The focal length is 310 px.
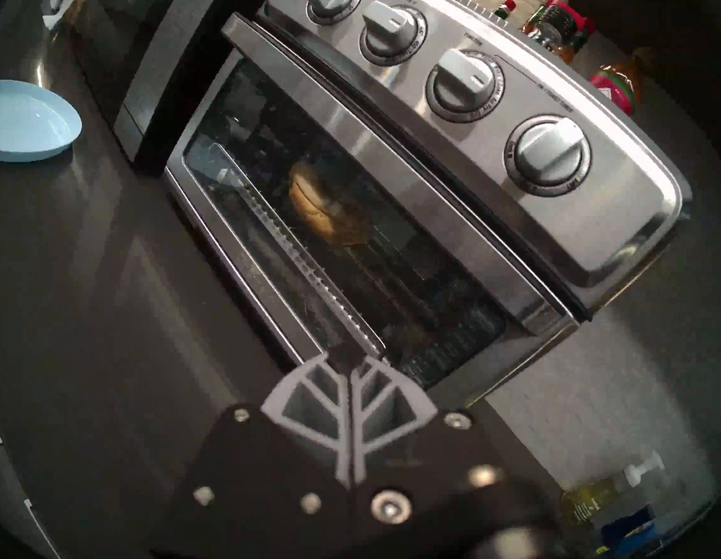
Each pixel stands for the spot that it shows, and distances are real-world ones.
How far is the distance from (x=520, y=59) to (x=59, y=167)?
449 mm

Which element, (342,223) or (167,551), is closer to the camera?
(167,551)

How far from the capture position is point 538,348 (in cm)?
19.2

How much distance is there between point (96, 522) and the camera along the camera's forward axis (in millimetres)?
130

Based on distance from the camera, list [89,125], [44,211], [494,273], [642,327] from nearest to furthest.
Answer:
1. [494,273]
2. [44,211]
3. [89,125]
4. [642,327]

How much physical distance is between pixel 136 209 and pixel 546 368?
2.238ft

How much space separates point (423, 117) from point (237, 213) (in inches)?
7.68

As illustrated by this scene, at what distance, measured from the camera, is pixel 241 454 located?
61 millimetres

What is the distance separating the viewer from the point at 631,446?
48.0cm

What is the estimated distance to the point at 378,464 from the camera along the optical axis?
0.206 ft

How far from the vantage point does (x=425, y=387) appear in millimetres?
228

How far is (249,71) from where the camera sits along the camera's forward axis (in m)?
0.27

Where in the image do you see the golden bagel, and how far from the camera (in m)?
(324,208), 0.257 m

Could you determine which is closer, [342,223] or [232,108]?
[342,223]

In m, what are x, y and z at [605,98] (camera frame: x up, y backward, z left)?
(0.109, -0.158, -0.151)

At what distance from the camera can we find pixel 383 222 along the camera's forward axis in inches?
9.26

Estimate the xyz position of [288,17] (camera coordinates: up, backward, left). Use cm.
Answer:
(22.8, -23.3, 6.1)

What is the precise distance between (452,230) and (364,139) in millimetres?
72
